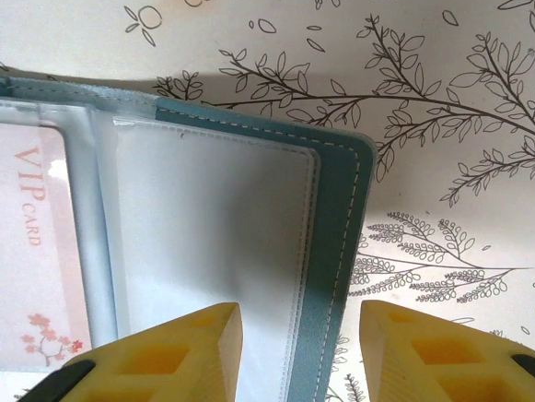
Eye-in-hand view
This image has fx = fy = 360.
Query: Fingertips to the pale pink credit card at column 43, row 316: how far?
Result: Approximately 0.086 m.
